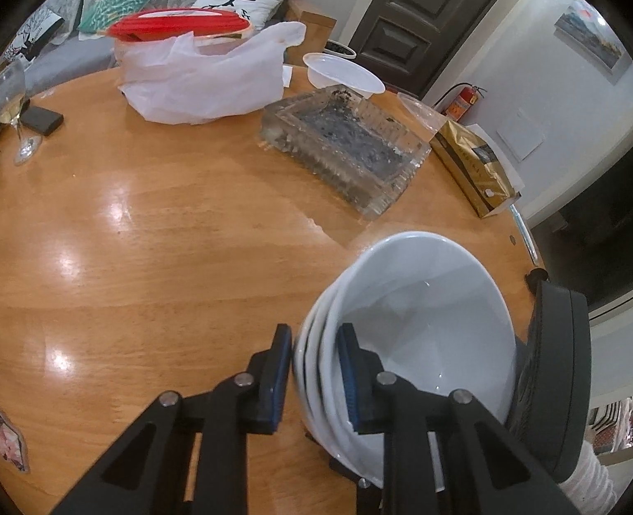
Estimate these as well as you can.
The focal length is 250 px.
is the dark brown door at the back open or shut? shut
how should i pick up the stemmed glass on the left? hold it gently by the stem and keep it upright, since it could break easily.
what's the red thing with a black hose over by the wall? a fire extinguisher
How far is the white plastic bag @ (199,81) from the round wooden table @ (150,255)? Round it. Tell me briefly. Straight line: 0.15 m.
